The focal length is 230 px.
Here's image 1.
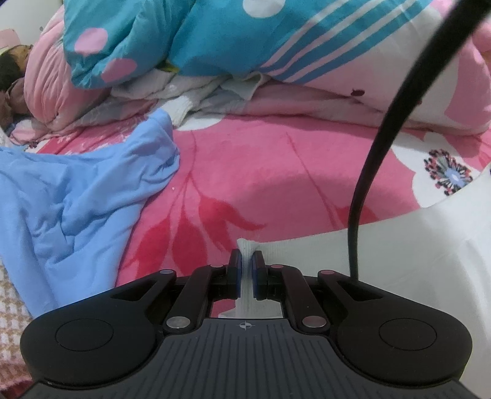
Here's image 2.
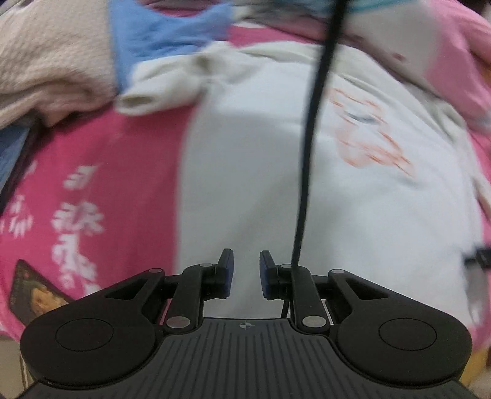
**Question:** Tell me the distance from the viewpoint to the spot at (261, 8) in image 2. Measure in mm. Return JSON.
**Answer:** {"result_mm": 388}

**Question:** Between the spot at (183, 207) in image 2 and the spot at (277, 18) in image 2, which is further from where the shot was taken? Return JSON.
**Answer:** {"result": "spot at (277, 18) in image 2"}

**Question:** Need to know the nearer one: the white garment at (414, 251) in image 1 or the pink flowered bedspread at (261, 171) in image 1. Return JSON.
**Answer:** {"result": "white garment"}

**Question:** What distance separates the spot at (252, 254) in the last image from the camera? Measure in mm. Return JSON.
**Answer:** {"result_mm": 223}

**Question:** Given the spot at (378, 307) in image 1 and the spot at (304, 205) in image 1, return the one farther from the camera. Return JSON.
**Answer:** {"result": "spot at (304, 205) in image 1"}

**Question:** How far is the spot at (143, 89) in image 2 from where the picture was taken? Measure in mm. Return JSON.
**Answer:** {"result_mm": 239}

